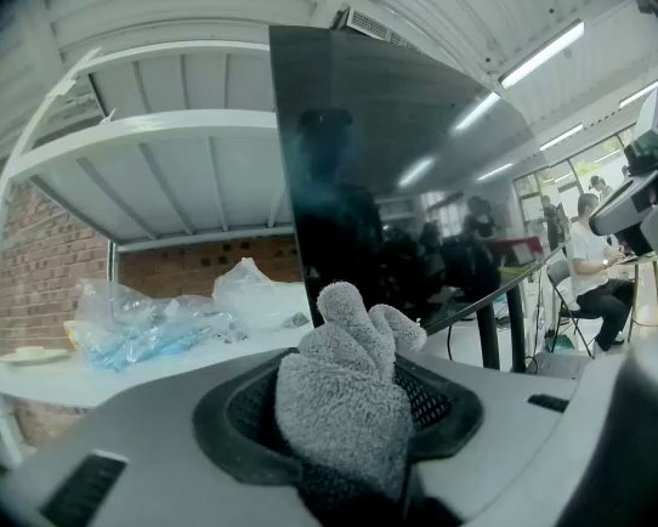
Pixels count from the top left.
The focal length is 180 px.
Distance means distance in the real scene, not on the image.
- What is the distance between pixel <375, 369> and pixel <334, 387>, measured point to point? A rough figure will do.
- 2 cm.
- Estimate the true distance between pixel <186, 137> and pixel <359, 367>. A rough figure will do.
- 43 cm.
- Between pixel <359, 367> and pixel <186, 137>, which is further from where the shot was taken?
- Pixel <186, 137>.
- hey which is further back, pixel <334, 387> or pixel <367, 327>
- Pixel <367, 327>.
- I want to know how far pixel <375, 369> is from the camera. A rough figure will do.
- 9 cm.
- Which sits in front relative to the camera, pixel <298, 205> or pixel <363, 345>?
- Pixel <363, 345>.
